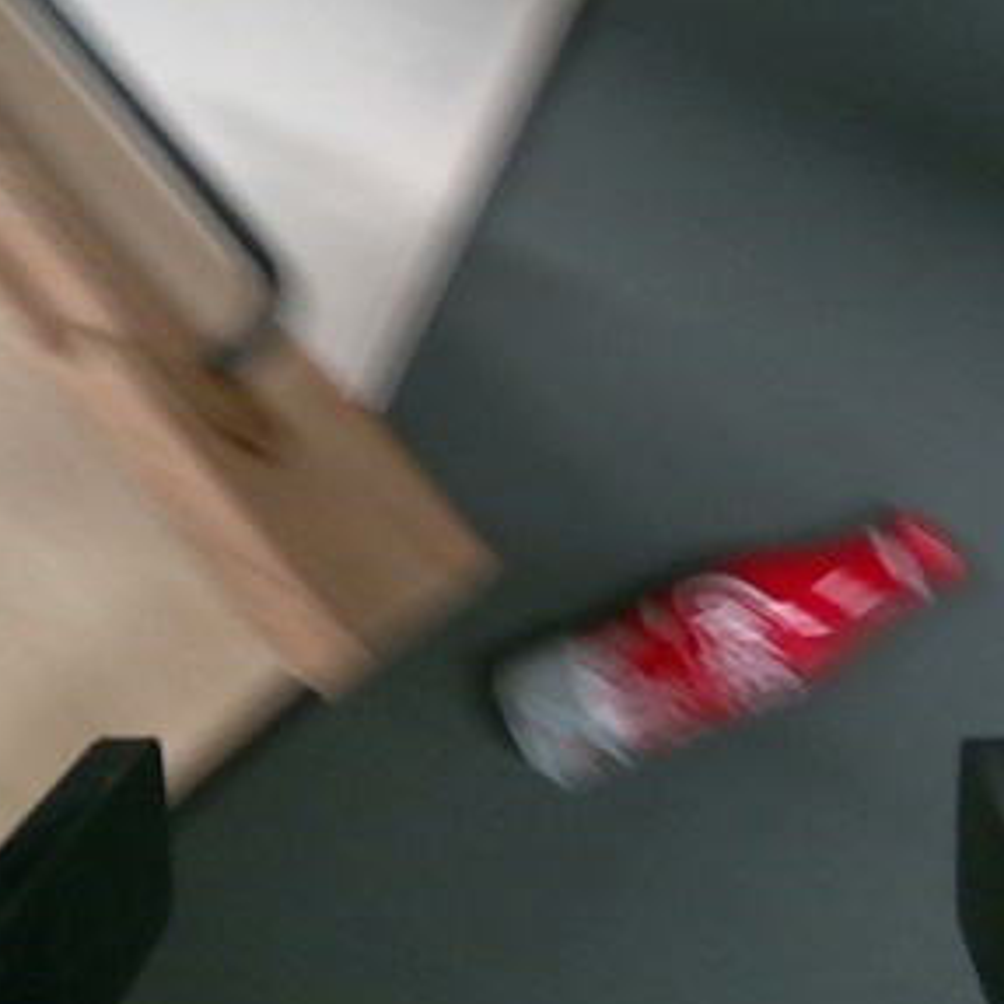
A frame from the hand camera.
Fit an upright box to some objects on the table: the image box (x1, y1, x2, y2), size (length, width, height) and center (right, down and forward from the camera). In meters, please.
red bottle: [493, 511, 966, 787]; [0.192, 0.061, 0.049]; [0.097, 0.054, 0.569] m

